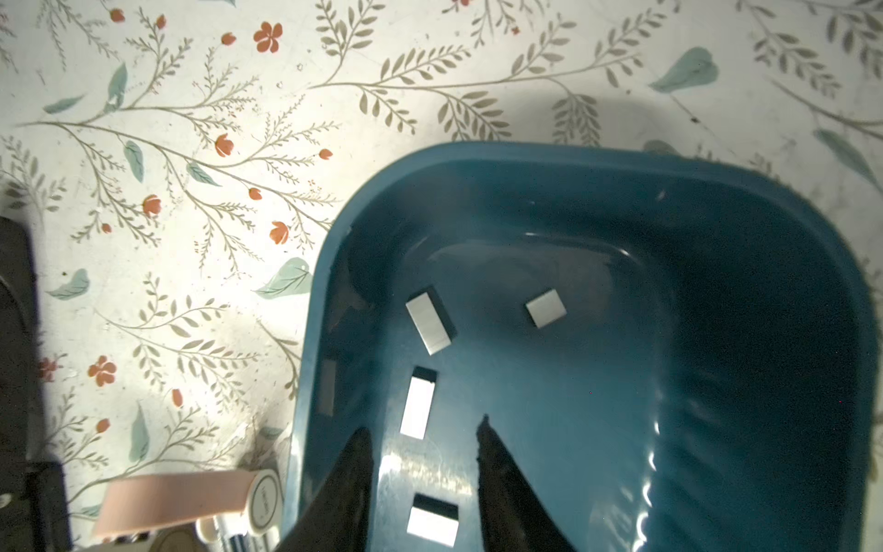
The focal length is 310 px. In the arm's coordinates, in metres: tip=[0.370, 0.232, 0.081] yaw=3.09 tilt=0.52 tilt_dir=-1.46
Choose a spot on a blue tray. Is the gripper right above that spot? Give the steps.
Blue tray: pixel (679, 411)
Spot straight below the gripper: (433, 382)
Error right in the image ≈ 0.113 m
Error up in the image ≈ -0.008 m
Image right, in the arm's axes = (cos(yaw), sin(yaw)) = (cos(3.09), sin(3.09)) = (-0.999, 0.052)
Image up, in the arm's axes = (-sin(yaw), cos(yaw)) = (-0.052, -0.999)
Move = error right × image right + error up × image up = 0.113 × (-0.999, 0.052) + (-0.008) × (-0.052, -0.999) = (-0.112, 0.014) m
Target = tip + move = (0.370, 0.232) + (-0.112, 0.014) = (0.258, 0.246) m
Distance to move = √((-0.112)² + 0.014²) = 0.113 m
Lined up (within 0.02 m)? 0.113 ≥ 0.02, so no
